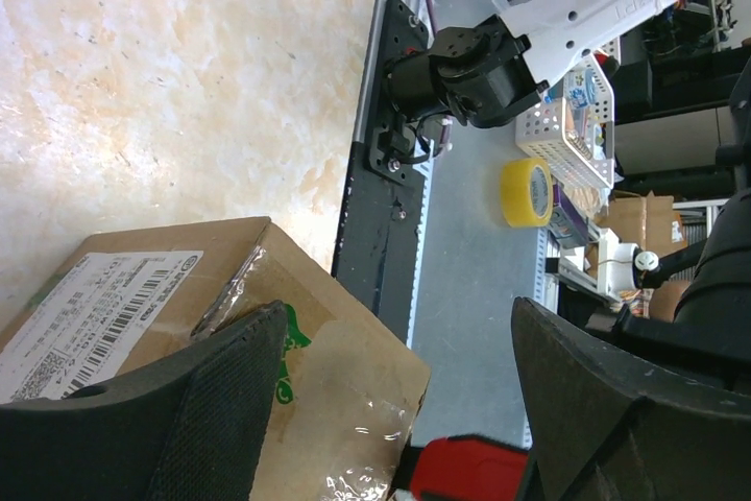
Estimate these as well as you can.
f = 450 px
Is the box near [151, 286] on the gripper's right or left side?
Should be left.
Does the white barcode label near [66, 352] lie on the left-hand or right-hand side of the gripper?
For the white barcode label near [66, 352], it's left.
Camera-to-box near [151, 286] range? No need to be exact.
The depth is 170 mm.
